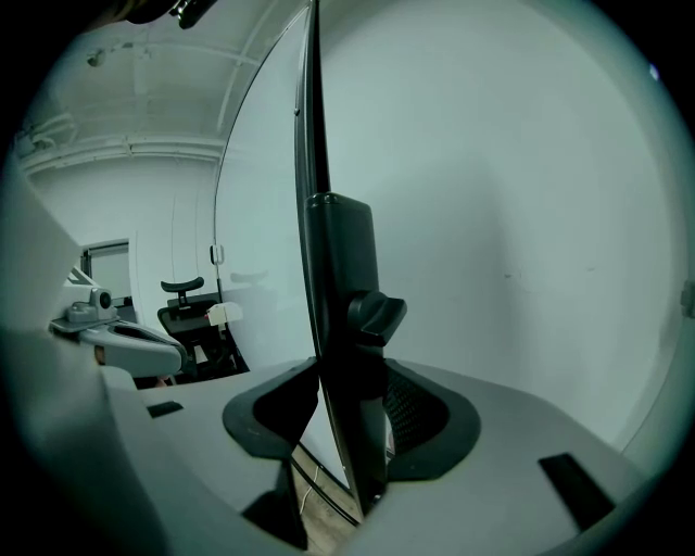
Prompt: Find the distance between the surface at (346, 256) and the camera. Tell me briefly.
Response: Around 7.9 cm.

Prompt: Checking: how far is the surface at (315, 240) from my camera right now? Tell me briefly.
Response: Depth: 7.6 cm.

Prompt: Depth of the black post at (338, 281) from the viewer? Tell me briefly. If something is missing from the image, reply NOT_FOUND.
Response: 7.7 cm from the camera.

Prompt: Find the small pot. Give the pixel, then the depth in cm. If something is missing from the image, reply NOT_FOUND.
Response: NOT_FOUND

